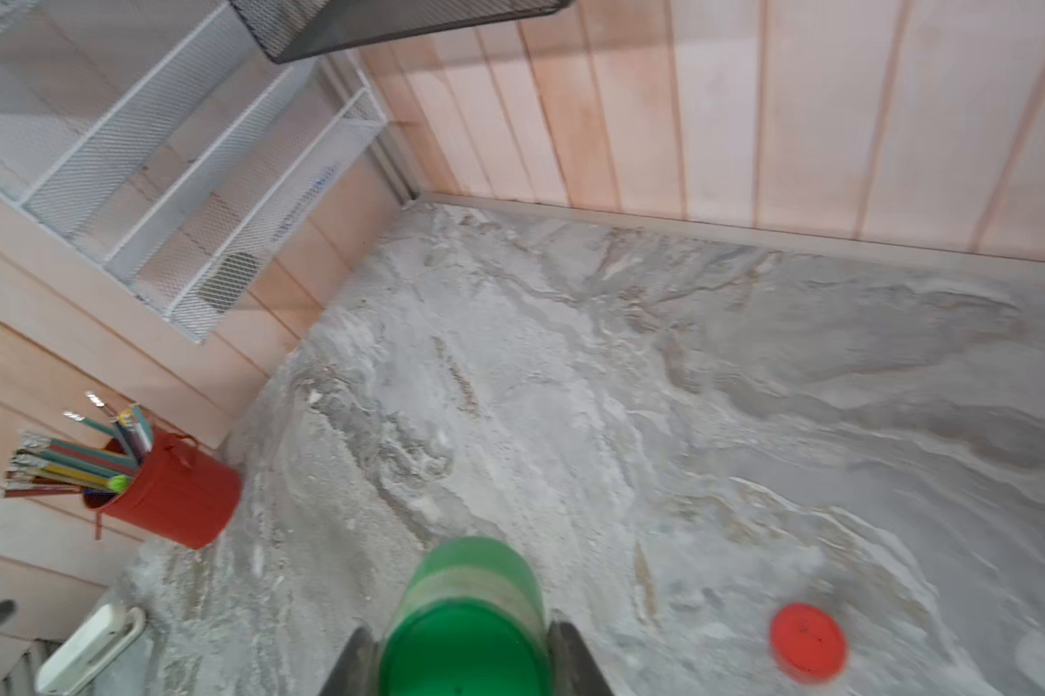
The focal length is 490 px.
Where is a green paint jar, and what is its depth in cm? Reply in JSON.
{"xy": [462, 669], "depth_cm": 8.1}
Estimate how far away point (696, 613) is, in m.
0.308
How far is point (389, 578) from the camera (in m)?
0.421
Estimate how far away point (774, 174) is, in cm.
41.7
